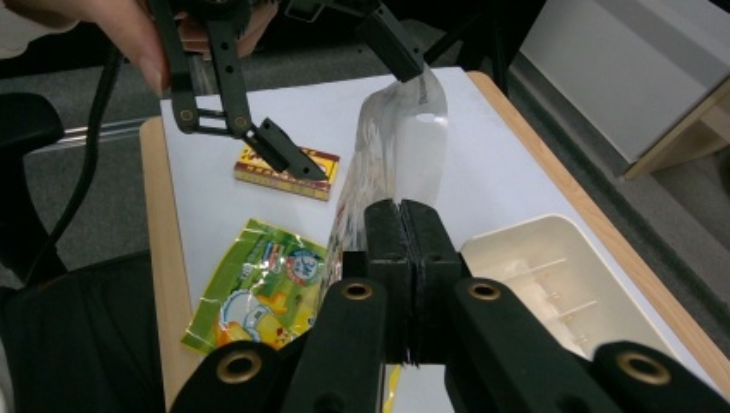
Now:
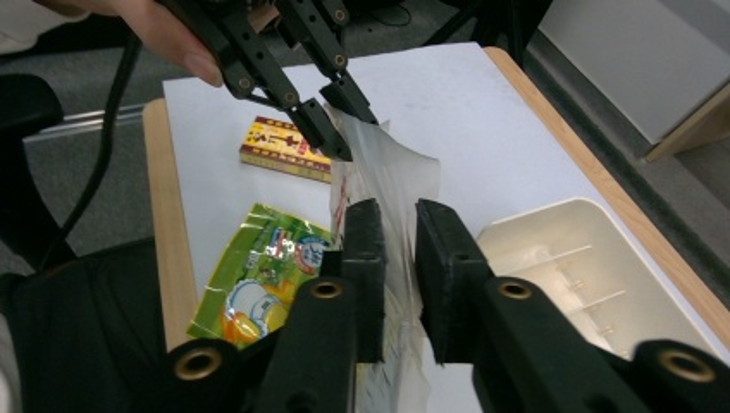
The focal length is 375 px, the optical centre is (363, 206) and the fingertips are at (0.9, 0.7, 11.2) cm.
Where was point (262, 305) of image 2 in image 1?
[255, 315]
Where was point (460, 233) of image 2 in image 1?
[437, 234]
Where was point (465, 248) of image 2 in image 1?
[440, 249]
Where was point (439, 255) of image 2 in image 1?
[414, 256]
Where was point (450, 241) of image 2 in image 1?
[425, 242]
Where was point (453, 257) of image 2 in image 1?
[426, 257]
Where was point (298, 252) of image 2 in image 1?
[290, 264]
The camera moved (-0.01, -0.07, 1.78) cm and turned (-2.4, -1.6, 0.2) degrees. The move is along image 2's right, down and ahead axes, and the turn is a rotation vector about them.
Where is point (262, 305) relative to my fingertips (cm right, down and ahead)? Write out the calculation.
Same point in image 1: (255, 315)
Lens distortion: small
Corrected for the turn = (255, 315) rotated by (2.4, 1.6, -0.2) degrees = (268, 298)
Disparity in y = 298 - 305 = -7 px, too small to triangulate
Estimated depth ~ 34.1 cm
Right of the camera = (x - centre x) * depth / focal length = (262 - 363) * 34.1 / 375 = -9.2 cm
Down from the camera = (y - centre y) * depth / focal length = (305 - 206) * 34.1 / 375 = 9.0 cm
From the fingertips = (right, down, depth) - fingertips = (-9.2, 9.0, 34.1) - (0.9, 0.7, 11.2) = (-10.1, 8.3, 22.9) cm
If I closed now, would that point be between the fingertips? no
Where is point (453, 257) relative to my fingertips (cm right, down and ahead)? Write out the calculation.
Same point in image 1: (426, 257)
Lens distortion: small
Corrected for the turn = (426, 257) rotated by (2.4, 1.6, -0.2) degrees = (437, 241)
Disparity in x = 437 - 453 = -16 px
Pixels from centre = 437 - 363 = 74 px
Depth = (focal length * move right - pixels from centre * move ahead) / disparity = (375 * (-0.01) - 74 * 1.78) / (-16) = (-3.75 - 131.72) / (-16) = -135.47 / (-16) = 8.5 cm
Right of the camera = (x - centre x) * depth / focal length = (453 - 363) * 8.5 / 375 = 2.0 cm
Down from the camera = (y - centre y) * depth / focal length = (257 - 206) * 8.5 / 375 = 1.2 cm
From the fingertips = (right, down, depth) - fingertips = (2.0, 1.2, 8.5) - (0.9, 0.7, 11.2) = (1.1, 0.5, -2.7) cm
If I closed now, would that point be between the fingertips? maybe
